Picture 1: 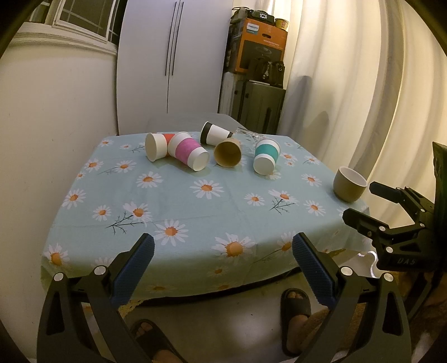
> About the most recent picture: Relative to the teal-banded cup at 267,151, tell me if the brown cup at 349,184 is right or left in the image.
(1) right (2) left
1
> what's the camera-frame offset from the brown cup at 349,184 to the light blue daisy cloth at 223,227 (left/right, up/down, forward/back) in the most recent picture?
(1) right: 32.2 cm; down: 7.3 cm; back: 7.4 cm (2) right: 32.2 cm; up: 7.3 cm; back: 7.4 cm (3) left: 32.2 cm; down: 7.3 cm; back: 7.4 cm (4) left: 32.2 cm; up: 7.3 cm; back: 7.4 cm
3
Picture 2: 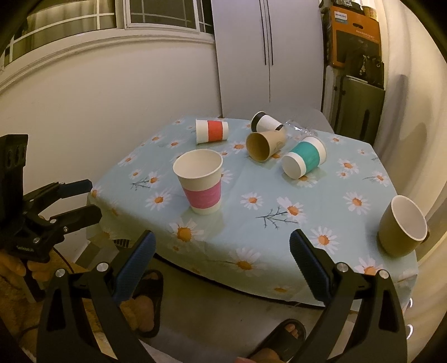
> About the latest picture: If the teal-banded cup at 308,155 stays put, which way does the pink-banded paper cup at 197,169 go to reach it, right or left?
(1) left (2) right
2
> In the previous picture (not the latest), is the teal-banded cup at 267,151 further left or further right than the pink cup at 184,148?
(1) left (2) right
2
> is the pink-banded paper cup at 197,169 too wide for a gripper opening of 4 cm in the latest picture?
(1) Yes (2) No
1
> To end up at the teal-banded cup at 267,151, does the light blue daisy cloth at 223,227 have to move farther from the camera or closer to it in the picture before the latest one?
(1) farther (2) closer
1
